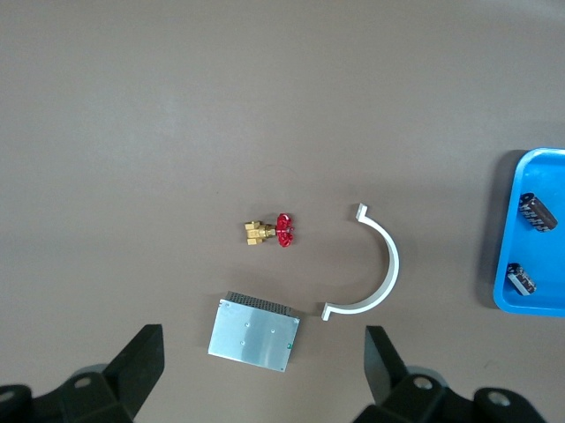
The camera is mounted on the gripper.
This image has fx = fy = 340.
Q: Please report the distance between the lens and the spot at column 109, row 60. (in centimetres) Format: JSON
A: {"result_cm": 51.8}
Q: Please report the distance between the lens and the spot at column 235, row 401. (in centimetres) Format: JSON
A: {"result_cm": 60.7}
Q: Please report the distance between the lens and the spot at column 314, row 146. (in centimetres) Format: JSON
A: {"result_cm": 53.7}
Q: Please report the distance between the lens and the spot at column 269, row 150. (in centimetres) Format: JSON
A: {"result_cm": 53.8}
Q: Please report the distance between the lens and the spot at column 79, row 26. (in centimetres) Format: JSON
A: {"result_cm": 51.1}
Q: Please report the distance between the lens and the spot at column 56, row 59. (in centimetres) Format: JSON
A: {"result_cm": 51.8}
